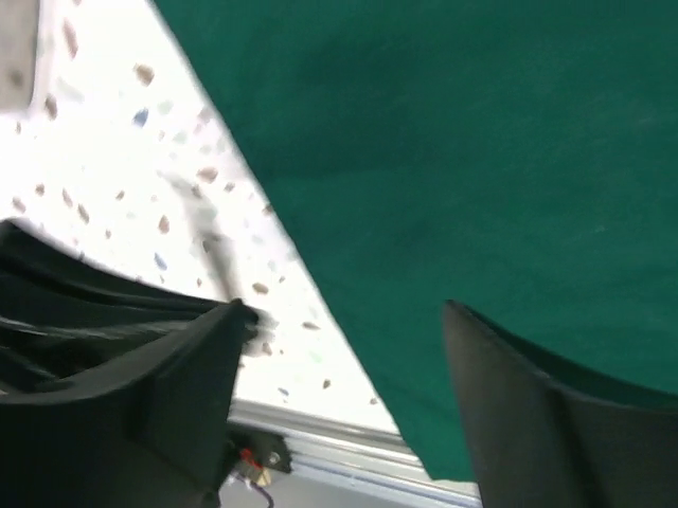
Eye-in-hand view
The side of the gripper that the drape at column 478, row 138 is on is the right.
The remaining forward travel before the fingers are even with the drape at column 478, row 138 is 13.2 centimeters.
